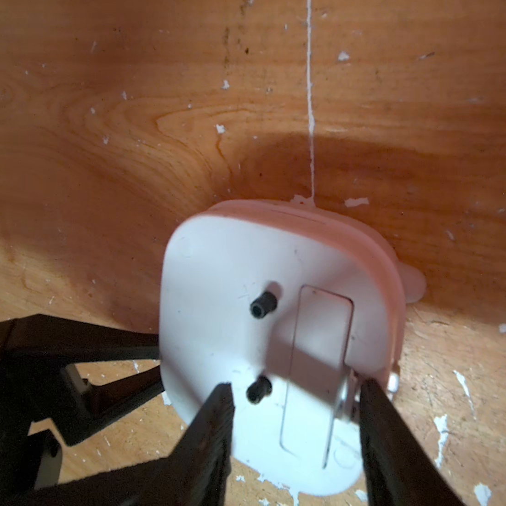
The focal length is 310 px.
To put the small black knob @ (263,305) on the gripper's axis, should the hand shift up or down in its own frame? Up.
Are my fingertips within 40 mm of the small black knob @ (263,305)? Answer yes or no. Yes.
